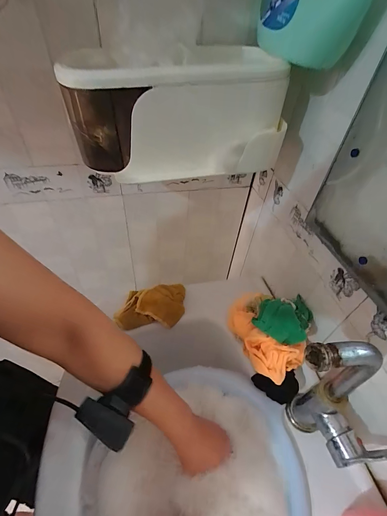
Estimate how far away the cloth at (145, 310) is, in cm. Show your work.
Opposite edges: (114, 314), (185, 309)
Physical size ≈ 14.9 cm
Size in pixels = √((185 − 114)² + (314 − 309)²) = 71 px
Focal length ≈ 260 px
Depth = focal length × physical size / size in pixels = 260 × 14.9 / 71 = 54.6 cm
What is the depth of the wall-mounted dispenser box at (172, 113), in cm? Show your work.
Opposite edges: (54, 75), (290, 69)
Physical size ≈ 33.0 cm
Size in pixels = √((290 − 54)² + (75 − 69)²) = 236 px
Depth = focal length × physical size / size in pixels = 260 × 33.0 / 236 = 36.4 cm
